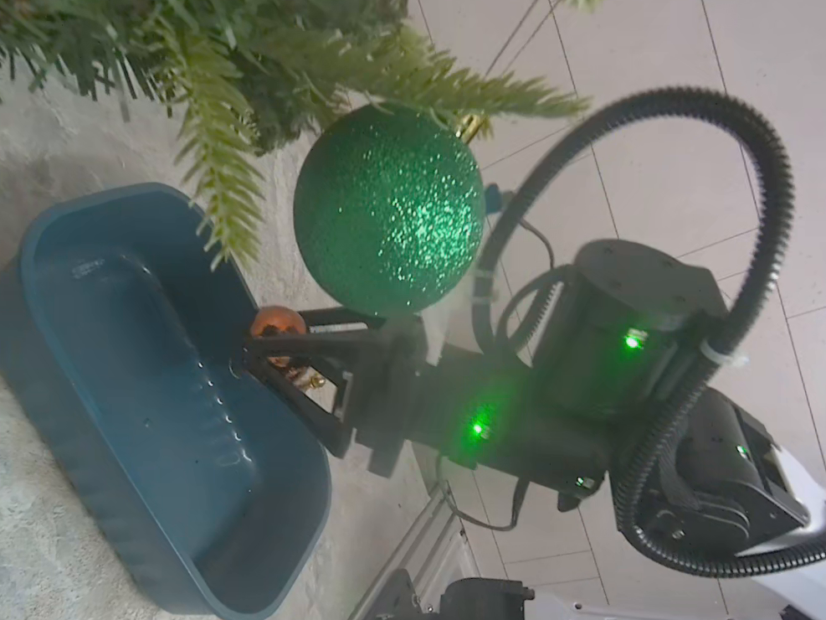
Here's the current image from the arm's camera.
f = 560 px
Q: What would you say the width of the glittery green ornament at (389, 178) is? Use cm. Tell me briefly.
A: Roughly 5.8 cm.
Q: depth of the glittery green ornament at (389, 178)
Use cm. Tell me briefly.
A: Roughly 16.1 cm from the viewpoint.
